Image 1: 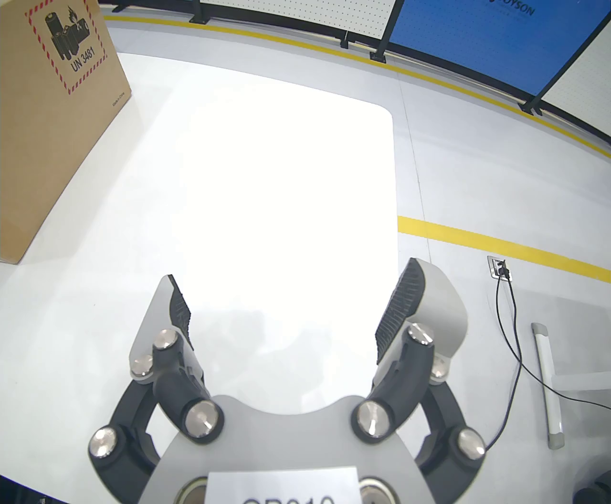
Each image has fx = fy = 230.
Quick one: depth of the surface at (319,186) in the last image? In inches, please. 12.2 in
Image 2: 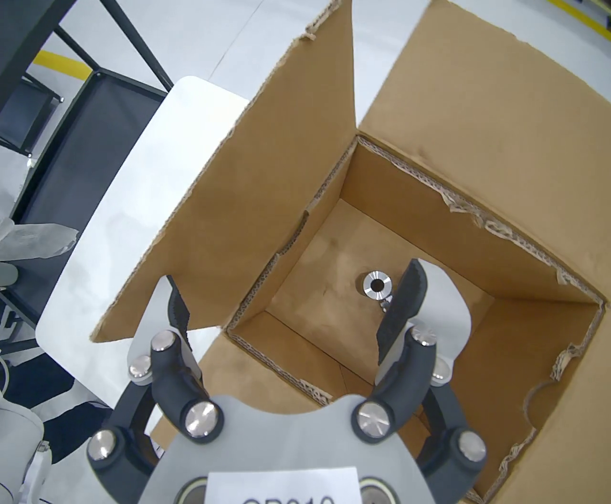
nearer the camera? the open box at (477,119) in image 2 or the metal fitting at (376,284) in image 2 the open box
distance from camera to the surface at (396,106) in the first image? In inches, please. 60.7 in
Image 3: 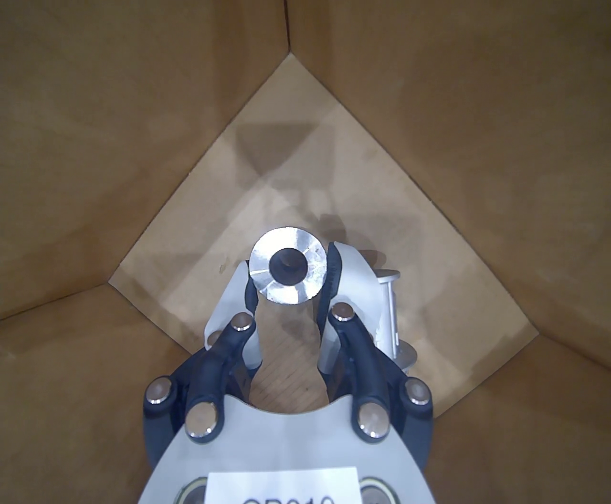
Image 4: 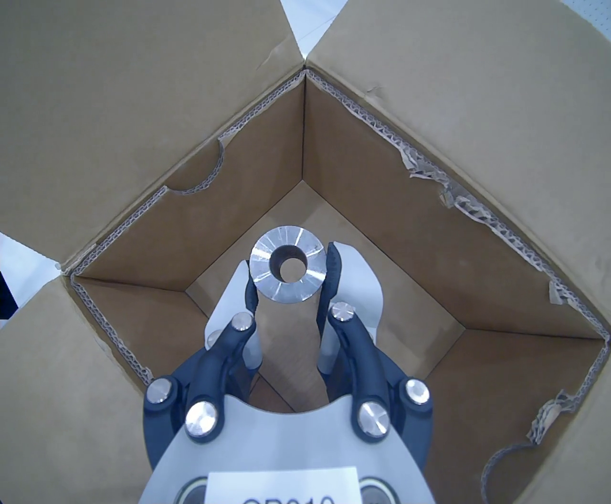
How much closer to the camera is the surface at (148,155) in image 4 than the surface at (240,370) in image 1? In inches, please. 2.5 in
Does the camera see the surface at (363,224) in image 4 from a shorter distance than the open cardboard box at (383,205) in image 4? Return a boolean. false
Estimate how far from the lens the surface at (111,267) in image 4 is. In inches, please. 6.7 in
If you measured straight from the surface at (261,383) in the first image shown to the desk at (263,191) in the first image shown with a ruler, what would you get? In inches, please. 8.4 in
